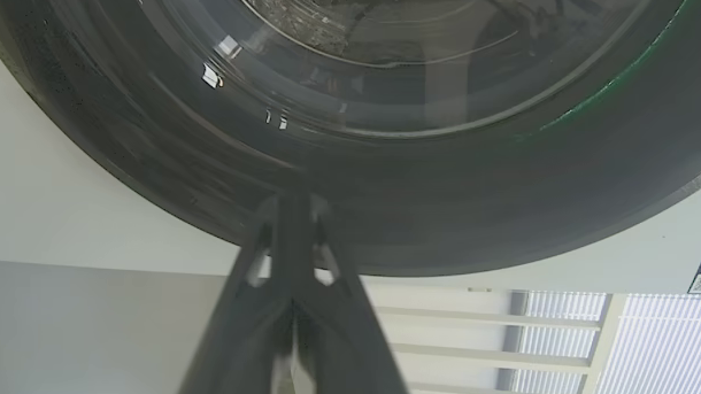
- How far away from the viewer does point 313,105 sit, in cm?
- 35.1 centimetres
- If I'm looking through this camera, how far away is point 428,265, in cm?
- 37.5 centimetres
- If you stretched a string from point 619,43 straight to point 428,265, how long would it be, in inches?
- 6.8 inches
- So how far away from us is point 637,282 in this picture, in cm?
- 43.4 centimetres
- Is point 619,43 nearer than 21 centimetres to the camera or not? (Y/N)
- N
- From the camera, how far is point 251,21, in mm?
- 333 millimetres
